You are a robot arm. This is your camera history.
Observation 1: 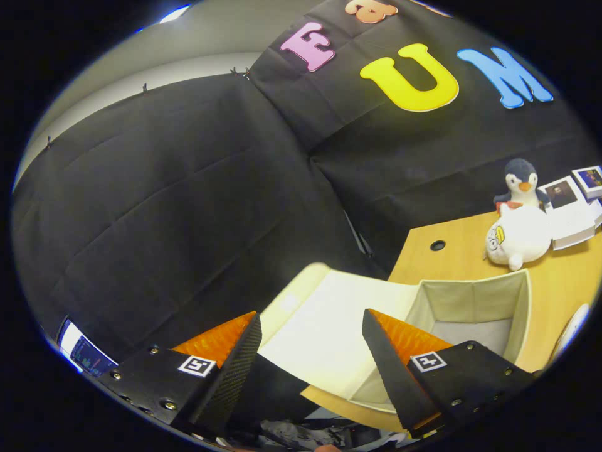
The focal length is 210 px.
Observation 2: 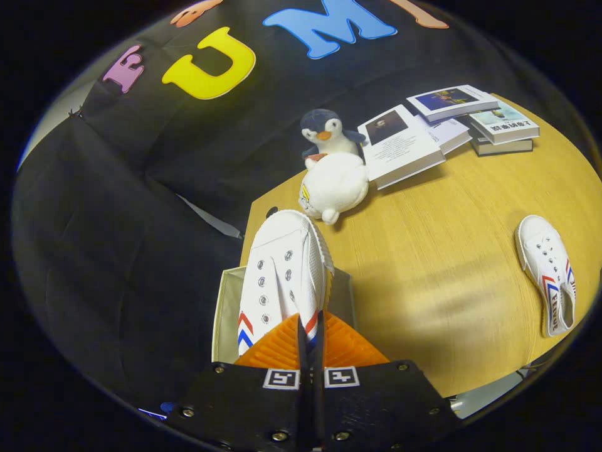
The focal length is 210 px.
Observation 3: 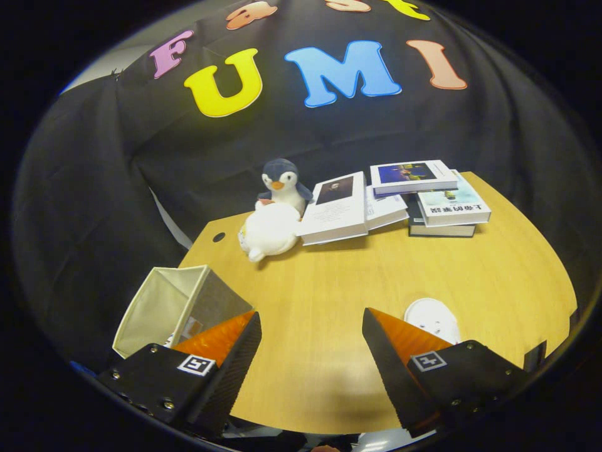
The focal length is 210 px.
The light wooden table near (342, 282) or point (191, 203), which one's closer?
light wooden table near (342, 282)
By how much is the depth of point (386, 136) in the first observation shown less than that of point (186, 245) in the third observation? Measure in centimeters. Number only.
44.8
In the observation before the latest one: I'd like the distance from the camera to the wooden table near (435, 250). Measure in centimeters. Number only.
29.8
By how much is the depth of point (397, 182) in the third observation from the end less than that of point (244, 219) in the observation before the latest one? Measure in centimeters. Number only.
32.6
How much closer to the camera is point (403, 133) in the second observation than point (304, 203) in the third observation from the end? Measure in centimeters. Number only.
45.9
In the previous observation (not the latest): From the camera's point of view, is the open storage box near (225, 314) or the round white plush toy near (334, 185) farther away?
round white plush toy
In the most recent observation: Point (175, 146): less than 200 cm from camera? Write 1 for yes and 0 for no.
1
